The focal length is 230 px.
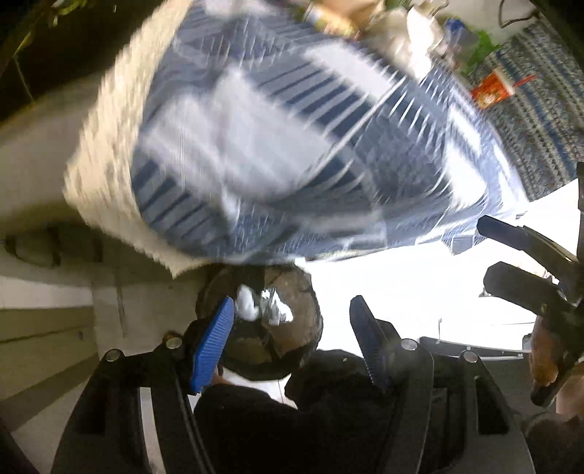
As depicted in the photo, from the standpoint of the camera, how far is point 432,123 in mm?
172

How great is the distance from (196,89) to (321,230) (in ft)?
0.636

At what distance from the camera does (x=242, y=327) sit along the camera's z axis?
0.468 m

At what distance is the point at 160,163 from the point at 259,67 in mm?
89

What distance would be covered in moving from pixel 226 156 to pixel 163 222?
0.151 feet

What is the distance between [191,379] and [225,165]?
0.084 m

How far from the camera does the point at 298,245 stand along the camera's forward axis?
0.996ft

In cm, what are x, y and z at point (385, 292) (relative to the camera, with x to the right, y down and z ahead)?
(50.2, 26.3, 113.4)

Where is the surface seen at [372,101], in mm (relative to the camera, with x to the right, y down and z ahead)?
(60, -108, 138)

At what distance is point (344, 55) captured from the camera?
14.9 cm

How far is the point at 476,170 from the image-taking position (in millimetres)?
191

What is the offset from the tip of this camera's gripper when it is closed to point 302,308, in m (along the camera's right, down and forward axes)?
(0.020, 0.104, 0.341)

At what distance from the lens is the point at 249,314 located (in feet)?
1.496

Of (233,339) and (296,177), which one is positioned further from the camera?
(233,339)

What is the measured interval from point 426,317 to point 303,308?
3.858 ft

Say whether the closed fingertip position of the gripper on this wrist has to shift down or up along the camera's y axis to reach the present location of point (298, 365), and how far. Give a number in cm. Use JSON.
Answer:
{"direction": "down", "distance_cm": 20.2}

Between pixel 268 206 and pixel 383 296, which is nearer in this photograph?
pixel 268 206

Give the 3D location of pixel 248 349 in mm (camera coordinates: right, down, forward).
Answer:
(-94, 224, 435)

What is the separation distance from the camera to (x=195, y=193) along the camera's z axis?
8.9cm

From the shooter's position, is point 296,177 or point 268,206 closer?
point 296,177

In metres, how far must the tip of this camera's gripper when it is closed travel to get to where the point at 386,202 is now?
0.091

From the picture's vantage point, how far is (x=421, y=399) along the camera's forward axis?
0.046 metres

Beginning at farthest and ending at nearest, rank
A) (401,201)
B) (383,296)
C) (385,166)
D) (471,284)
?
1. (471,284)
2. (383,296)
3. (401,201)
4. (385,166)

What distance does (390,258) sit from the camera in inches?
46.62

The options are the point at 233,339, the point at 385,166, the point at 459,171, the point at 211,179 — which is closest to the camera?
the point at 211,179

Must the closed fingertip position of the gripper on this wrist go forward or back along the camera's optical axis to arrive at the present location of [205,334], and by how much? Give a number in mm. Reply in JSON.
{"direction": "back", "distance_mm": 49}

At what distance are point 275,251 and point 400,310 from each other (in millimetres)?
1131
